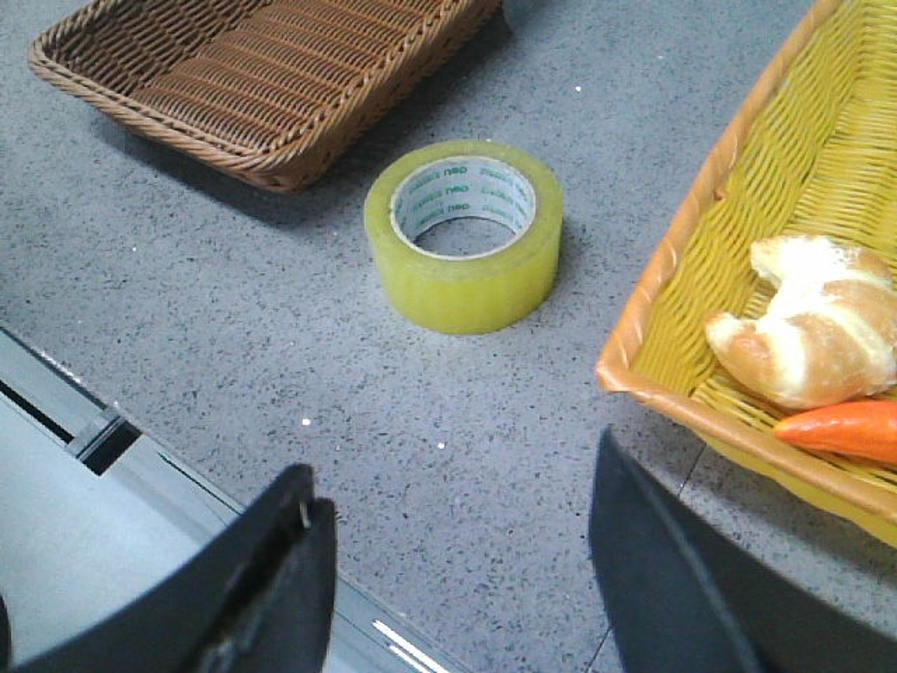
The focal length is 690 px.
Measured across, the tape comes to 105 mm.
